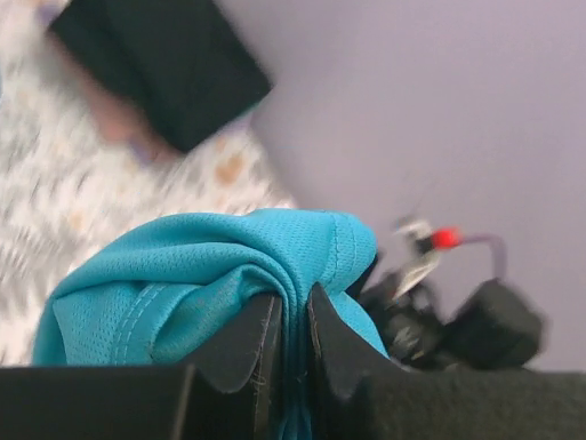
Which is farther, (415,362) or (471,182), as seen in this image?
(471,182)

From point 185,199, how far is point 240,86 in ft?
0.67

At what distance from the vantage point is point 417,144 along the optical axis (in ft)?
2.26

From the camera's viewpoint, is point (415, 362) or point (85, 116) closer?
point (415, 362)

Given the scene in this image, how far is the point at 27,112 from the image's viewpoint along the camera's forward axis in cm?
55.3

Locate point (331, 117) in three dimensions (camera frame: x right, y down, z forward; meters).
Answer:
(0.064, -0.168, 0.742)

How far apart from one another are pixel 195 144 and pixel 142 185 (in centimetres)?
9.7

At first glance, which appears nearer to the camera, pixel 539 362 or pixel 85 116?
pixel 85 116

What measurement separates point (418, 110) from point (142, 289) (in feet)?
2.04

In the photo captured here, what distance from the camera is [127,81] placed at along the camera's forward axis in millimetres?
558

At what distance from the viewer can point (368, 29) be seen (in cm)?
67.0

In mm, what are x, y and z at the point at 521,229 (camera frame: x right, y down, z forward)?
(335, 13, 649)

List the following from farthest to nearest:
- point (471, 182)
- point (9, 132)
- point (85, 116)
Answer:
point (471, 182), point (85, 116), point (9, 132)

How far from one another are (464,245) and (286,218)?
0.63 m

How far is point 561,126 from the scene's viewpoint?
1.905ft

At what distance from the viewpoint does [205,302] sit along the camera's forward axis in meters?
0.12

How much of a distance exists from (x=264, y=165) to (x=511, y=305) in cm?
53.0

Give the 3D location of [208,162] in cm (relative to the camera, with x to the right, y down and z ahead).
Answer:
(-13.7, -9.2, 73.1)

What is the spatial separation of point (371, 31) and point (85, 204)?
1.536 ft

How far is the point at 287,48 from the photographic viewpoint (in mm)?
743

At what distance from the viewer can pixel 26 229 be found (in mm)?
492

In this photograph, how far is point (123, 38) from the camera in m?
0.56

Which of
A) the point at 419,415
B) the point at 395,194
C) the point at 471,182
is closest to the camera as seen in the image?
the point at 419,415
